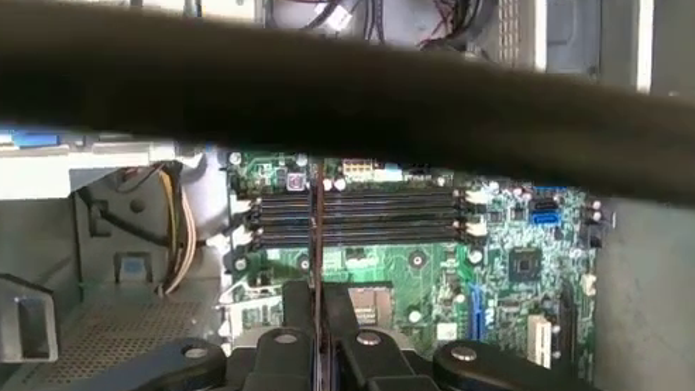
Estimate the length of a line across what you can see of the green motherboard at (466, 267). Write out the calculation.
True span ≈ 23.7 cm
Edges: (242, 240), (596, 284)
Span in the image = √((596 − 242)² + (284 − 240)²) = 357 px
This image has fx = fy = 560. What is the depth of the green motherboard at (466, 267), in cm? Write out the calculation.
Depth = focal length × true span ÷ span in the image = 560 × 23.7 ÷ 357 = 37.2 cm
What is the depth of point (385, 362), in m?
0.109
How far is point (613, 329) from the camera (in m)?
0.357
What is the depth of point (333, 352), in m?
0.128
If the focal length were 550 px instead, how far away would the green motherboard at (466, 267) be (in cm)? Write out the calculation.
Depth = focal length × true span ÷ span in the image = 550 × 23.7 ÷ 357 = 36.5 cm
